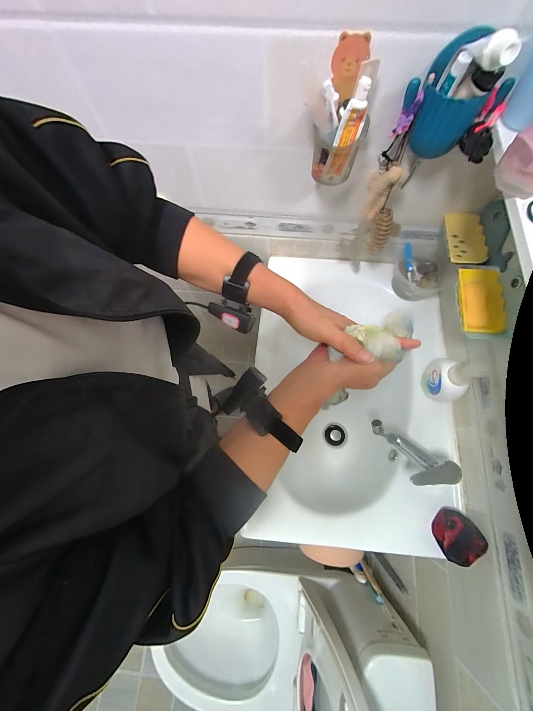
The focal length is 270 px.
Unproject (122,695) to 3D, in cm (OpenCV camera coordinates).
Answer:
(-60.7, 142.8, 111.6)

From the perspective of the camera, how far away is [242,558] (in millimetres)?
1218

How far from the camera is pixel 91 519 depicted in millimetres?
180

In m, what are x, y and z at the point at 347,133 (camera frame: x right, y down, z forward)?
(0.125, -0.343, 0.409)

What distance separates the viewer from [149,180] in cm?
31.5

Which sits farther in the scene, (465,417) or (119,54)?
(465,417)

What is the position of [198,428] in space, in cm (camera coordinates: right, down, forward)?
(-10.7, 11.7, 42.1)

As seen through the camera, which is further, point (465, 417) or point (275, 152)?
point (465, 417)

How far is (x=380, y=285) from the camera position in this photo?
752 mm

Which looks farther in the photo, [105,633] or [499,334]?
[499,334]

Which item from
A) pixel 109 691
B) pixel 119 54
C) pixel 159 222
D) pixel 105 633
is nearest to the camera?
pixel 105 633

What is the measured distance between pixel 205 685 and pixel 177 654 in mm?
130

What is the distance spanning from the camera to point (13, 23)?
1.229 ft

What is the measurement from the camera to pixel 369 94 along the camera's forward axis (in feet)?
1.255

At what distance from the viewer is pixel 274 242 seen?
0.730m

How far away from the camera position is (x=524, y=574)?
1.421 ft

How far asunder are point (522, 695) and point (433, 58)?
97.0 cm

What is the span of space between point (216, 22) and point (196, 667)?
1.557 metres

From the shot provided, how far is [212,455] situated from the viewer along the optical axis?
1.160ft

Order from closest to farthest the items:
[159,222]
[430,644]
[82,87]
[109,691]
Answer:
[159,222], [82,87], [430,644], [109,691]

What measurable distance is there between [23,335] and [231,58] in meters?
0.475

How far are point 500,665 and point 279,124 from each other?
1.019 metres

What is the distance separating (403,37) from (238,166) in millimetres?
307
